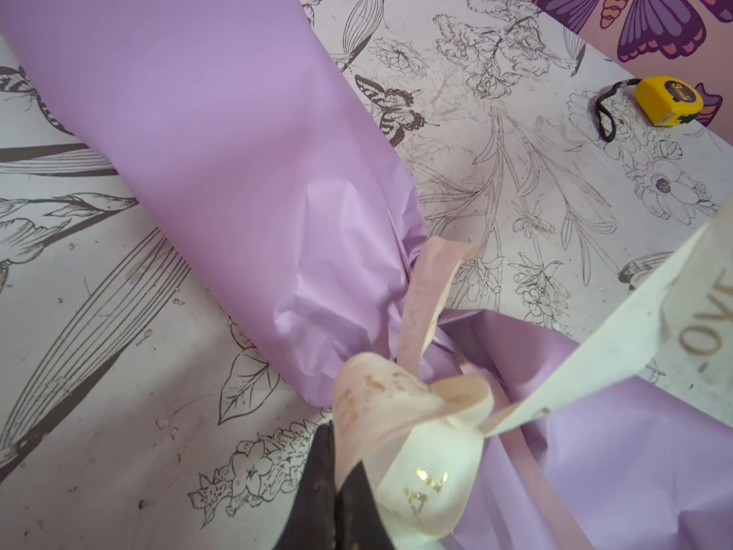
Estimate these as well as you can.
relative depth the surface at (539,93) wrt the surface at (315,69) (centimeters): 21.6
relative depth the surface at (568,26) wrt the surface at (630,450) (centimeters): 35.7
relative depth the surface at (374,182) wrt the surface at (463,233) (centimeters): -9.5
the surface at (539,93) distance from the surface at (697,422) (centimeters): 32.6
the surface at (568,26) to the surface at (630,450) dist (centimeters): 59.1
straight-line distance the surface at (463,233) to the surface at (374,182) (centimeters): 11.8
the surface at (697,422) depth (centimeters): 15.3
